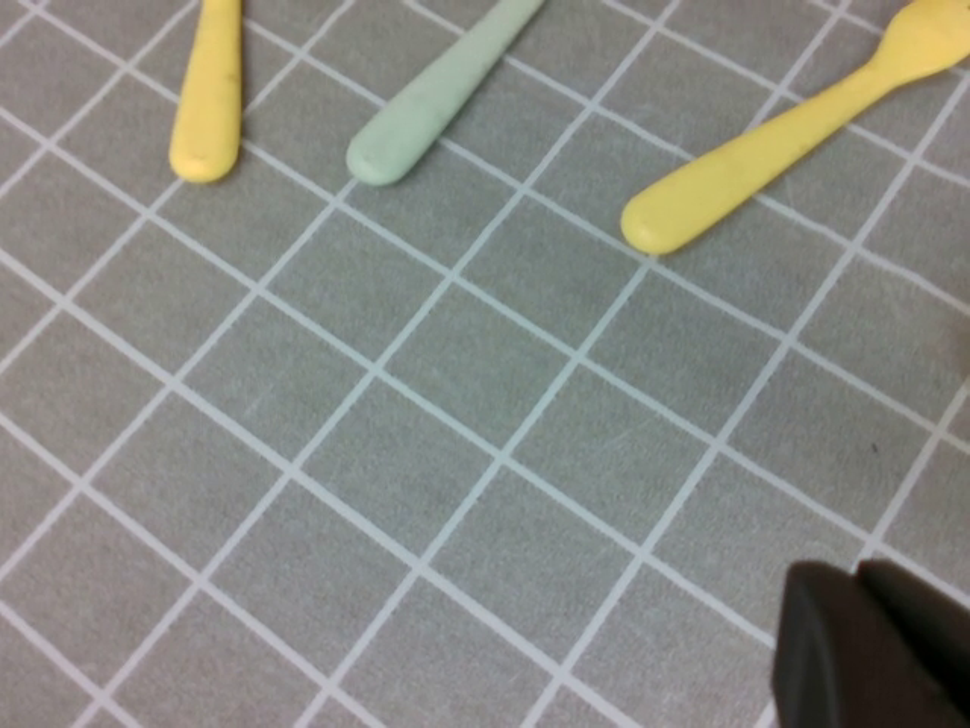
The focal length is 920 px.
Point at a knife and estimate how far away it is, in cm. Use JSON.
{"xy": [206, 90], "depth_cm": 30.2}
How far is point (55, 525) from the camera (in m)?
0.26
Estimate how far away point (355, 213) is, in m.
0.29
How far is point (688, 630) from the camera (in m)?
0.24
